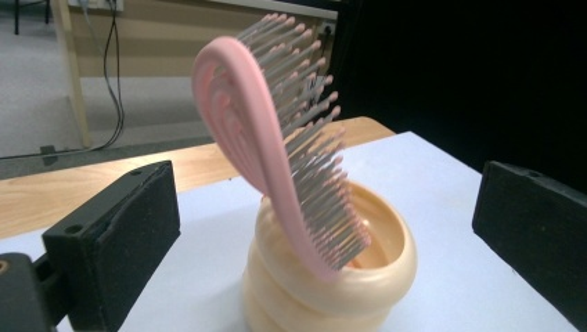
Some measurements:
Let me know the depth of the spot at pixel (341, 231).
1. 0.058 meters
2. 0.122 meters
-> 2. 0.122 meters
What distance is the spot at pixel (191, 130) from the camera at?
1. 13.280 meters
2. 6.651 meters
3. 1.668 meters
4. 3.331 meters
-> 3. 1.668 meters
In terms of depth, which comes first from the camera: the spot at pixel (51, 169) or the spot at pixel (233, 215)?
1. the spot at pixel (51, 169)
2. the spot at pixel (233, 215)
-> 2. the spot at pixel (233, 215)
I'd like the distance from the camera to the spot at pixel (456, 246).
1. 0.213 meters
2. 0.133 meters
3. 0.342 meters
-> 3. 0.342 meters
